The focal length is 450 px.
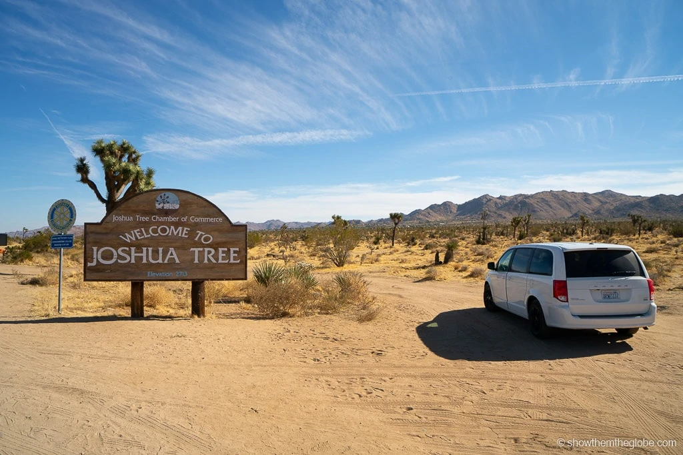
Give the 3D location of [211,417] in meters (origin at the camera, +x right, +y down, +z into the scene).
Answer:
(-1.43, 2.09, 4.95)

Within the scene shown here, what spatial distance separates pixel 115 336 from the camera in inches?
317

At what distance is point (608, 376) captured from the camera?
6336 millimetres

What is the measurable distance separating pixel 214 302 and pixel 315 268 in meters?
12.0

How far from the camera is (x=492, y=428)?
482 cm

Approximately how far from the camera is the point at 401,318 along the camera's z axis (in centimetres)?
1033

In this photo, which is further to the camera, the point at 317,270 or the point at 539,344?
the point at 317,270

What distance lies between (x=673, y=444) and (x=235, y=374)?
5.15 m

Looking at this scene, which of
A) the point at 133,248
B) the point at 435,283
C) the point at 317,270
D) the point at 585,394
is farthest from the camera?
the point at 317,270

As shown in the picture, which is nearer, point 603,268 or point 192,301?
point 603,268

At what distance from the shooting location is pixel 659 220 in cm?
6794

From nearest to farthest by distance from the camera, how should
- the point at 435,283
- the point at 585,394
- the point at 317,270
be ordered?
the point at 585,394 → the point at 435,283 → the point at 317,270

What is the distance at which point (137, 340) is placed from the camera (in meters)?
7.86

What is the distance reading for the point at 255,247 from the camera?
4409cm

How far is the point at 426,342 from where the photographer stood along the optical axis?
26.9 ft

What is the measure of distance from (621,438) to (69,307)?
11.9m

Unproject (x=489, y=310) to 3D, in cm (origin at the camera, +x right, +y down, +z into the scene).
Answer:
(363, 202, 1098)

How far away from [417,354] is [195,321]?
490 centimetres

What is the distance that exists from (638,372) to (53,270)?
18.8 m

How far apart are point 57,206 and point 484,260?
22.4 meters

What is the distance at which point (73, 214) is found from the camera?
11164 millimetres

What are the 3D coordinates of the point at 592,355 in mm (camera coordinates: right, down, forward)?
(4086, 2084, 7309)
